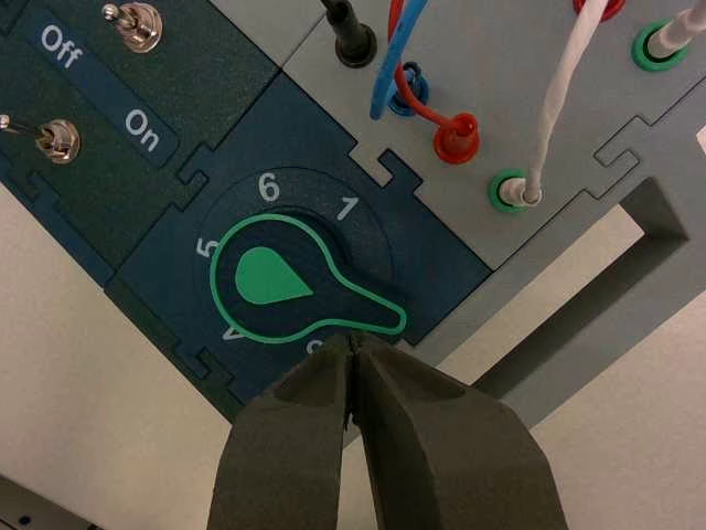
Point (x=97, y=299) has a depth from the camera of 10.9 inches.
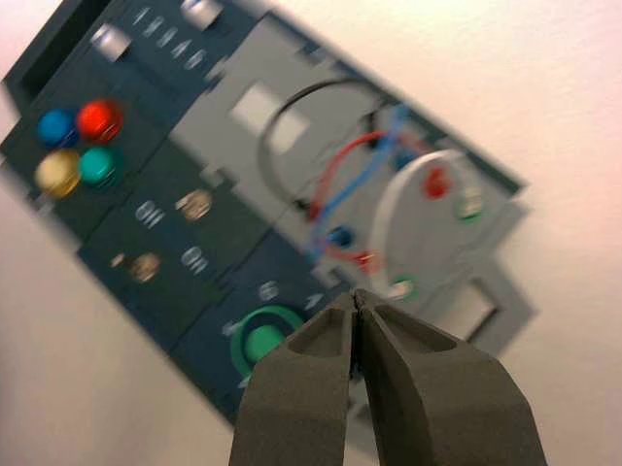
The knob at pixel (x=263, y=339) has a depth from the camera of 8.7 inches.
